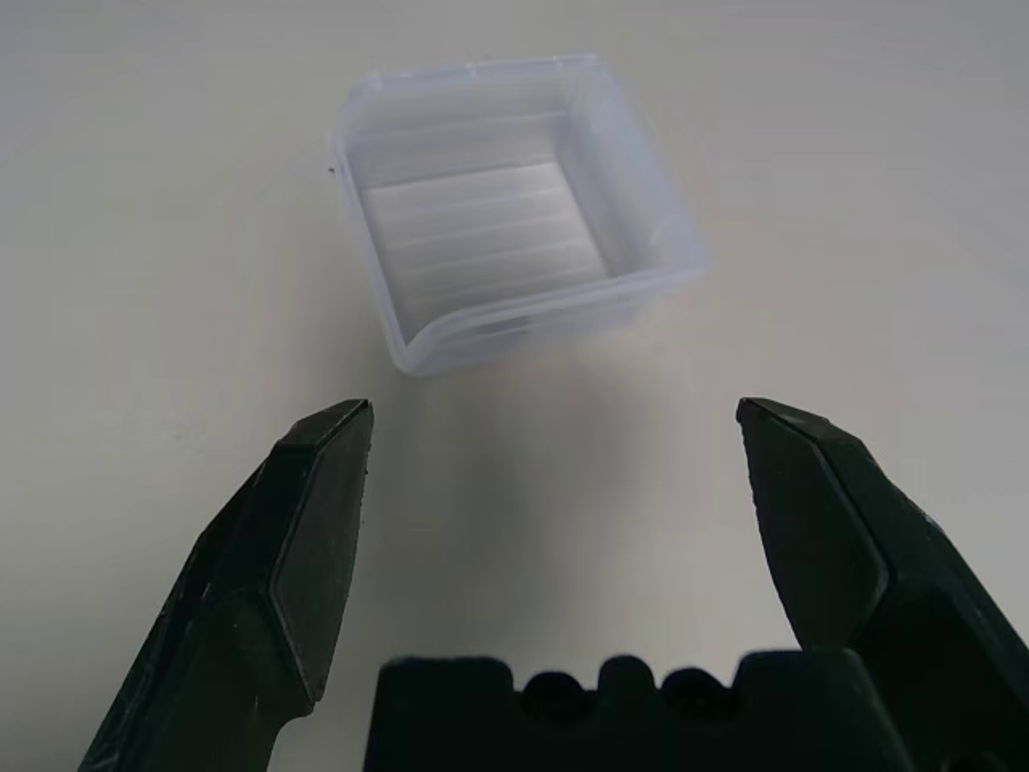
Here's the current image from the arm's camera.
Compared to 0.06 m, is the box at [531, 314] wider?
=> Yes.
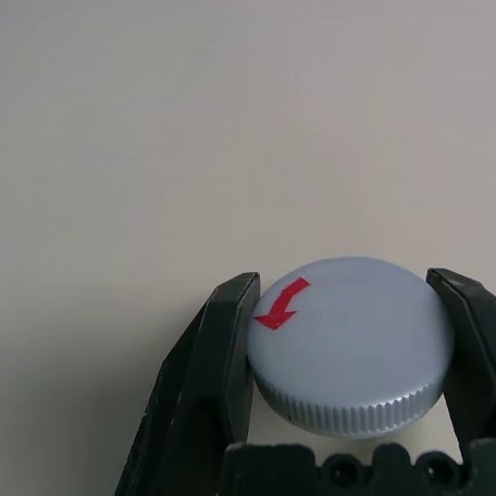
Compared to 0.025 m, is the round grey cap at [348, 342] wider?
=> Yes.
